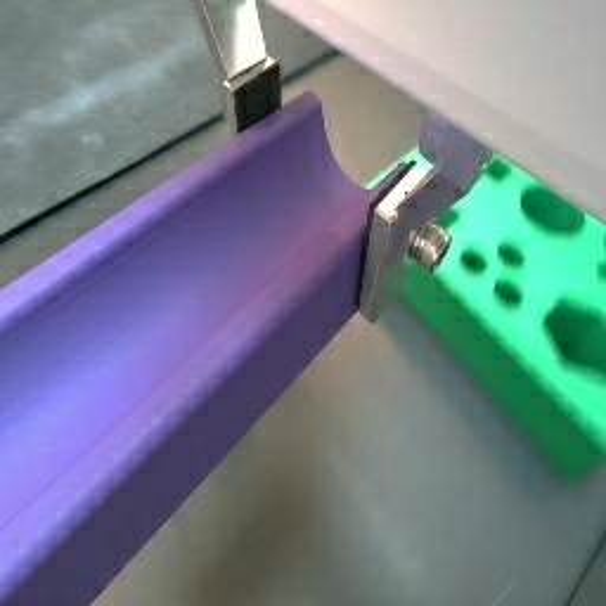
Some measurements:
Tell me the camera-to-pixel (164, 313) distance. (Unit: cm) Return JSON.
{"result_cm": 12.4}
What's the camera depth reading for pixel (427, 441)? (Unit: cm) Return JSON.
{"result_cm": 28.0}
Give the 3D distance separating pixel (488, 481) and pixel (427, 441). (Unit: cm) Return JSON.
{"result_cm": 4.6}
